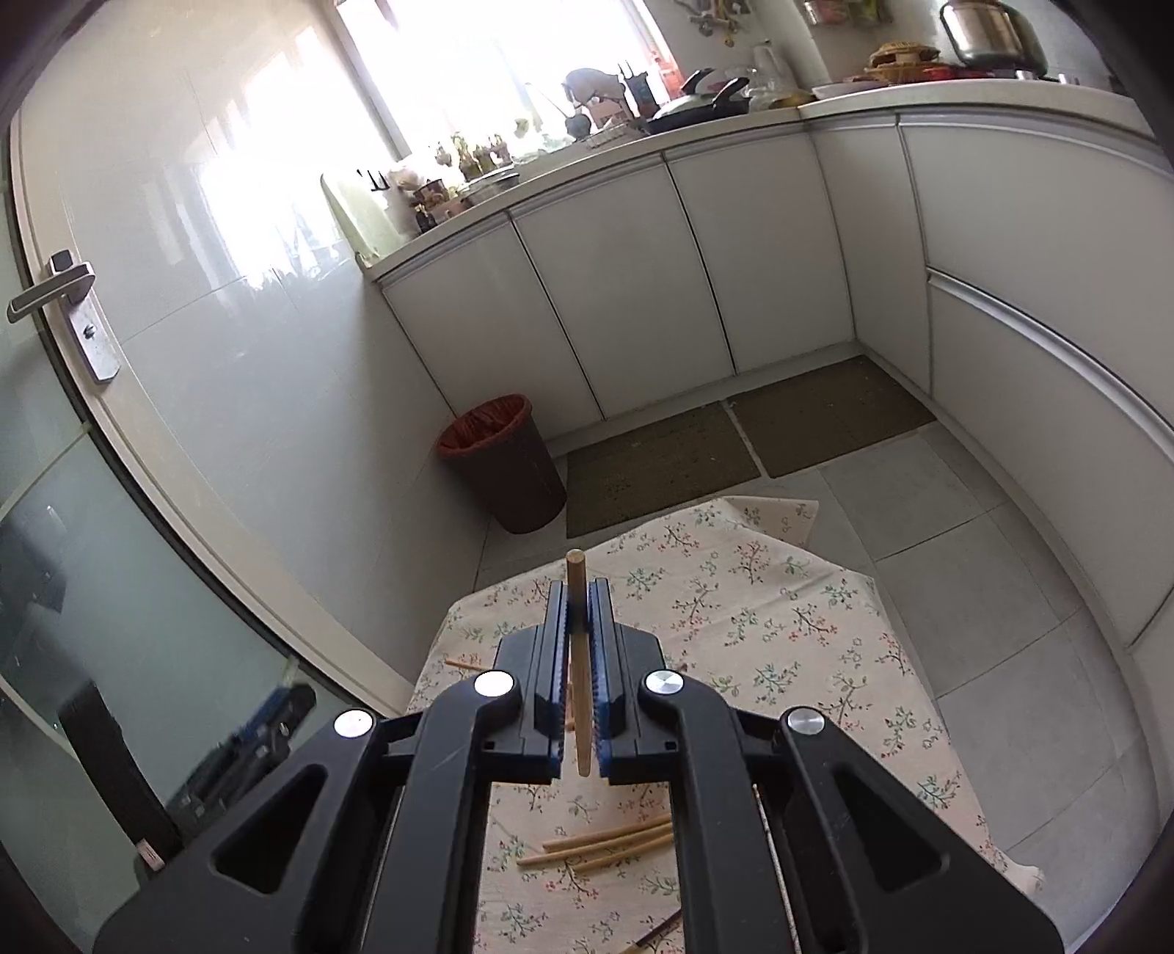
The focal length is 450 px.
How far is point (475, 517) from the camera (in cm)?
124.5
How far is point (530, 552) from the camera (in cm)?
113.8
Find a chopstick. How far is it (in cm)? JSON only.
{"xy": [646, 826], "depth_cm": 33.3}
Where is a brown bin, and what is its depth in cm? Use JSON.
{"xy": [491, 445], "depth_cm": 102.0}
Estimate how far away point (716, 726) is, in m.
0.069
